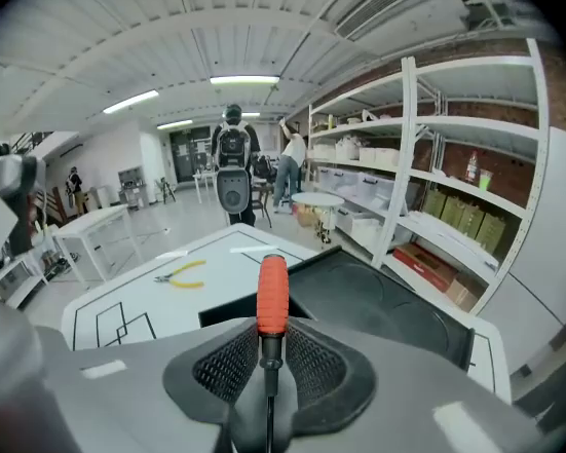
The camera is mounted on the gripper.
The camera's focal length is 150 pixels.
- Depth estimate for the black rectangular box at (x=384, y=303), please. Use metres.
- 0.17 metres
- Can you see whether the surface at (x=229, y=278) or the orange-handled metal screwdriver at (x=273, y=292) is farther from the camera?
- the surface at (x=229, y=278)
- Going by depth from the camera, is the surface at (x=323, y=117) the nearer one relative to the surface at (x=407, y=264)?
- no
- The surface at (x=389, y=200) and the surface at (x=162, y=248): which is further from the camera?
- the surface at (x=162, y=248)
